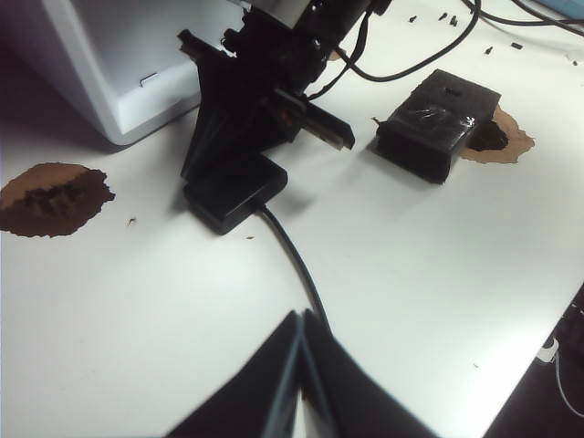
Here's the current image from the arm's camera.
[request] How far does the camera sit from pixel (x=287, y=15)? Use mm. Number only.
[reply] 242
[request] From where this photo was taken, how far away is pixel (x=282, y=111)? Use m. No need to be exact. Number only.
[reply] 0.29
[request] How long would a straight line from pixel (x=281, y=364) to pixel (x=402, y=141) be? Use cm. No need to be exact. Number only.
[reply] 31
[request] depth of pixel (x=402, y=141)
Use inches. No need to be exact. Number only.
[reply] 14
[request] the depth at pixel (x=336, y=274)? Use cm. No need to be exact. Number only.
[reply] 31
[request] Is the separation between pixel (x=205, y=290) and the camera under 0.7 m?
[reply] yes
